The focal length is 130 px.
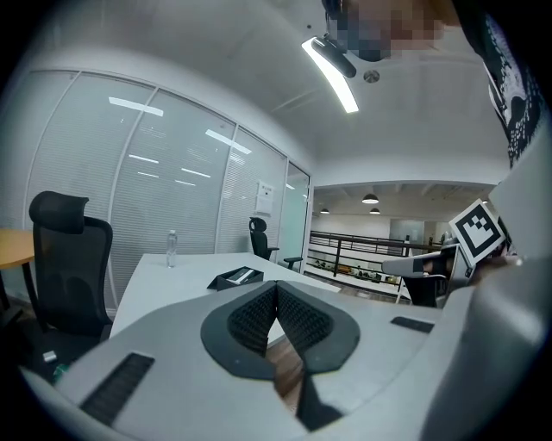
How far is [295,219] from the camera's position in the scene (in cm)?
261.7

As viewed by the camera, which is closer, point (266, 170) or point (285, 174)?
point (266, 170)

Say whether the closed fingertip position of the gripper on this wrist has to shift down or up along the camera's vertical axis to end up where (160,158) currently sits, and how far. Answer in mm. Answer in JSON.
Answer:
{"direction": "up", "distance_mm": 627}

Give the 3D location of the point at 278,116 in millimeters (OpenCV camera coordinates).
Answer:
(68, -1915, 2084)

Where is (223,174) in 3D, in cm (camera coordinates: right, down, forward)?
(-61.0, -52.7, 146.3)

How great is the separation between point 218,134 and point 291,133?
5.246 ft

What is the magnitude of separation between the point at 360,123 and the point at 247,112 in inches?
99.79

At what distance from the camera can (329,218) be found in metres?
5.55

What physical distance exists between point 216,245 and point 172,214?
58.7cm

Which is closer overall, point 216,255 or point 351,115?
point 216,255

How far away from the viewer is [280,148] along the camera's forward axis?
85.90 inches

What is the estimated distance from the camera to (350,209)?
4851mm

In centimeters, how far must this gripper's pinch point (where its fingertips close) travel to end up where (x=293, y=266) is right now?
287.8

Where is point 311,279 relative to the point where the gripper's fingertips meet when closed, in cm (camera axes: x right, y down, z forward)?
(24.5, 36.5, 70.6)

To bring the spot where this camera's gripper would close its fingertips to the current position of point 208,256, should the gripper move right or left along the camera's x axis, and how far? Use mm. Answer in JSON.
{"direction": "left", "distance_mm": 590}

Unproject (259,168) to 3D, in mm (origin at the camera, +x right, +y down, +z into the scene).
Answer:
(-228, -740, 1852)

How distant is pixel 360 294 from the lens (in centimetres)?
188.8

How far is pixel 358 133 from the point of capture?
7.643ft

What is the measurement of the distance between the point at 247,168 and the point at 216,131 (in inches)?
24.84

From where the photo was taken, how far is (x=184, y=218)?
1.17 metres

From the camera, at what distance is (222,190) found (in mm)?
1454

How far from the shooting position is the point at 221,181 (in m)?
1.44

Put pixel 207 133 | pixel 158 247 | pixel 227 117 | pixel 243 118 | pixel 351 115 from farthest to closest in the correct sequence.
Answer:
pixel 351 115
pixel 243 118
pixel 227 117
pixel 207 133
pixel 158 247

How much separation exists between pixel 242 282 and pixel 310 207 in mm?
2694

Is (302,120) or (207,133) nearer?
(207,133)

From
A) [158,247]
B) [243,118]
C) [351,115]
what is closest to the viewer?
[158,247]

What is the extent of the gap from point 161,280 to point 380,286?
132.86 inches
